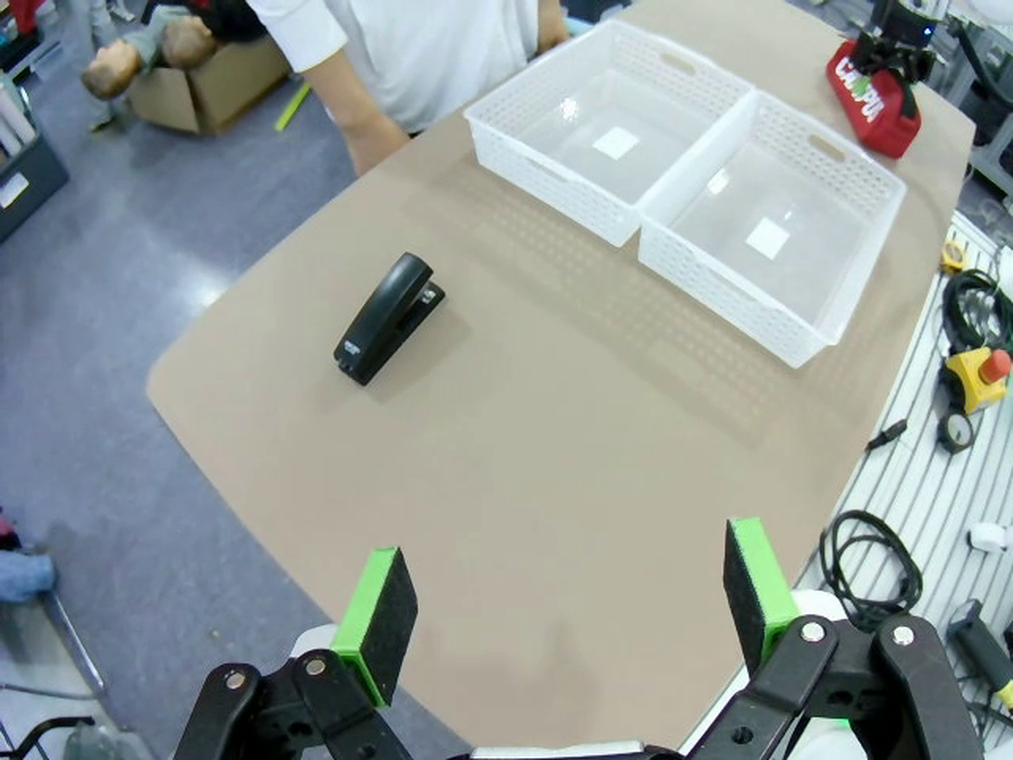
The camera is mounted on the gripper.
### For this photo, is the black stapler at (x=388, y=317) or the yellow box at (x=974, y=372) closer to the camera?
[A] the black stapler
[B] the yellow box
[A] the black stapler

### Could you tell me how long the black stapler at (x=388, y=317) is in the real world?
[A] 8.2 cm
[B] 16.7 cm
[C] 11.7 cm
[C] 11.7 cm

